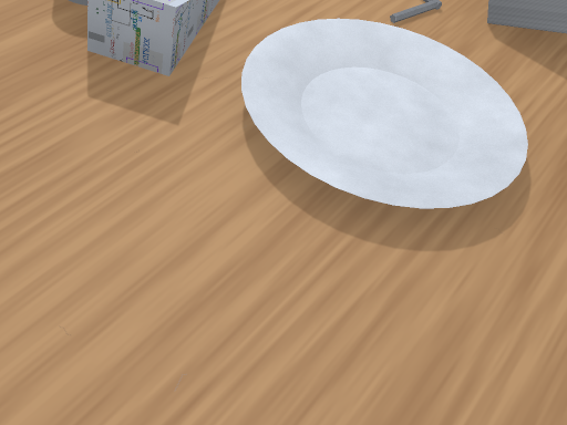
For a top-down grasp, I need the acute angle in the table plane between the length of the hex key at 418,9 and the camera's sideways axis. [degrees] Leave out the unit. 41
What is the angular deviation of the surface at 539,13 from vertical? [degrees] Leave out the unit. 0
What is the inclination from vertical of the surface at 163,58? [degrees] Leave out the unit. 0
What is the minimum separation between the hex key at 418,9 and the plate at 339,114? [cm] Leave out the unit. 3.4
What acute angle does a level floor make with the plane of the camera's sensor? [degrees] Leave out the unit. 45
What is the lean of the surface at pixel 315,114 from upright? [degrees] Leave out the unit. 90
